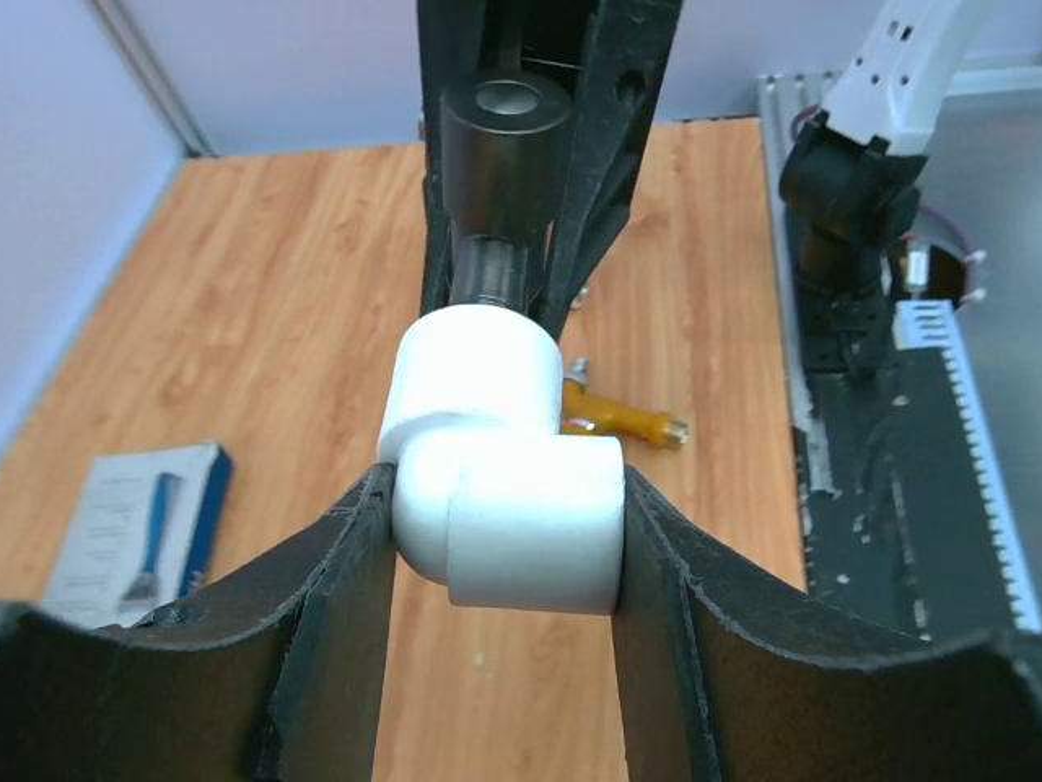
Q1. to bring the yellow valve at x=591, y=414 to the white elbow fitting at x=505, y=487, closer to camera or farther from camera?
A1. closer

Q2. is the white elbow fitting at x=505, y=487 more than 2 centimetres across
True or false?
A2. true

